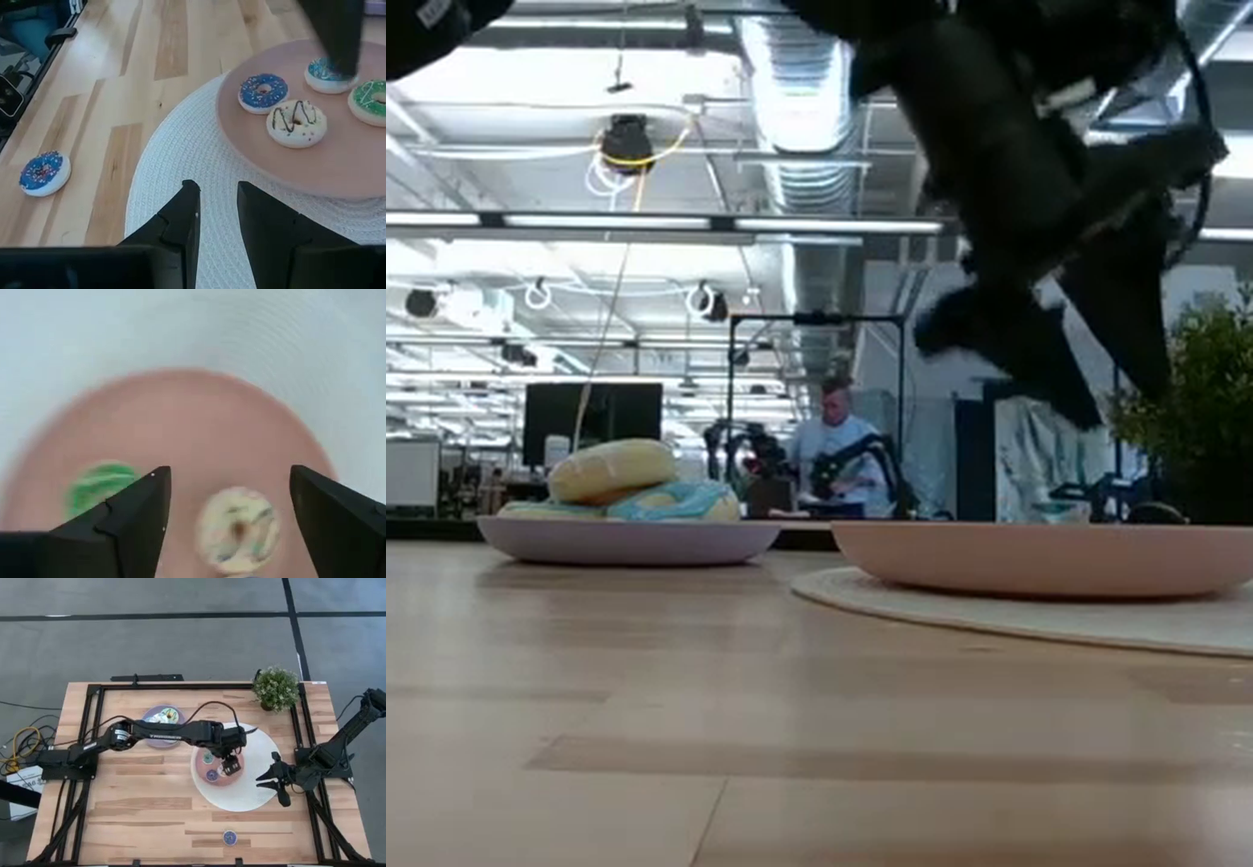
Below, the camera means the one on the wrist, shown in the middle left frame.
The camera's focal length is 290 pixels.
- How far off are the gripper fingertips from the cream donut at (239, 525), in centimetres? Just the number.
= 7.4
